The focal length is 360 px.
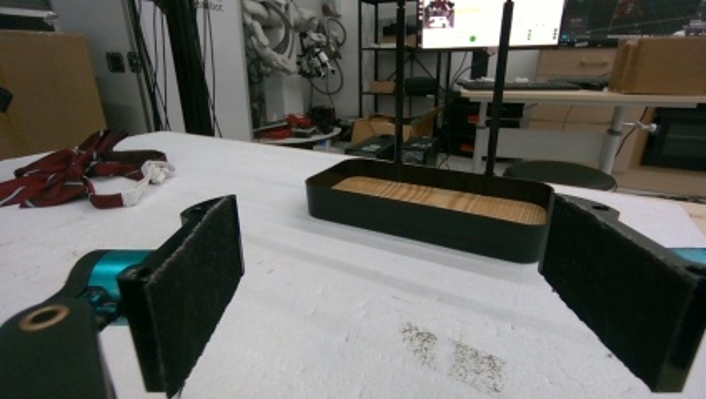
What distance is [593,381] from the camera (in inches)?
6.24

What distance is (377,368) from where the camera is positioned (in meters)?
0.167

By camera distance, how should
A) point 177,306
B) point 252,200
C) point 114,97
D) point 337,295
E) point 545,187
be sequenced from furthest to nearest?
point 114,97 → point 252,200 → point 545,187 → point 337,295 → point 177,306

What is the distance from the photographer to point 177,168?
46.5cm

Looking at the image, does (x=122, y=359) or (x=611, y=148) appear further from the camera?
(x=611, y=148)

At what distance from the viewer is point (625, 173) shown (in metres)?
2.141

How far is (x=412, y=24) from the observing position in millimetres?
2932

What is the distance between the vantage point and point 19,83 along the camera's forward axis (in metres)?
1.507

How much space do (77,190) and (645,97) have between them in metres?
1.540

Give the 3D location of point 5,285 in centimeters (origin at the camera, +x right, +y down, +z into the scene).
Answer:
(-22.2, 5.6, 23.0)

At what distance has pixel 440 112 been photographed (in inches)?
114.64

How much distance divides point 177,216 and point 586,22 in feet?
5.901

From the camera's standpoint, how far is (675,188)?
6.743ft

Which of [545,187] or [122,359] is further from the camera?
[545,187]

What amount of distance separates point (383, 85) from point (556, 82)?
6.025 ft

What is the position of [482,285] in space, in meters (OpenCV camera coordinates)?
(0.080, 0.054, 0.226)

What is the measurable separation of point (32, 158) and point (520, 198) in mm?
649

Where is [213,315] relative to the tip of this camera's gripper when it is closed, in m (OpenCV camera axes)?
(-0.040, 0.019, -0.032)

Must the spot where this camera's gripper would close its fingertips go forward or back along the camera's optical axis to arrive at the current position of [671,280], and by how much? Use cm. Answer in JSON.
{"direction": "back", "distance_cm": 5.3}

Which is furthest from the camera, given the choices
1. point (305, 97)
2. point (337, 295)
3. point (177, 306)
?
point (305, 97)

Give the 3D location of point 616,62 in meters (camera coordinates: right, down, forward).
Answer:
(0.957, -0.496, 1.304)

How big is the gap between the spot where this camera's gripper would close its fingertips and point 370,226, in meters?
0.183

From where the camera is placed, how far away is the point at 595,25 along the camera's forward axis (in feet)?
4.883

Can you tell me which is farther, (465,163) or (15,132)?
(465,163)

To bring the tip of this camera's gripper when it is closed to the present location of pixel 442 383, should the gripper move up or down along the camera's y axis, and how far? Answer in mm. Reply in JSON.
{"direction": "down", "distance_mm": 75}

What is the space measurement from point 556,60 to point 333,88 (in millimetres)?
2104

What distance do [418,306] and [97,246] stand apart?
0.244 meters
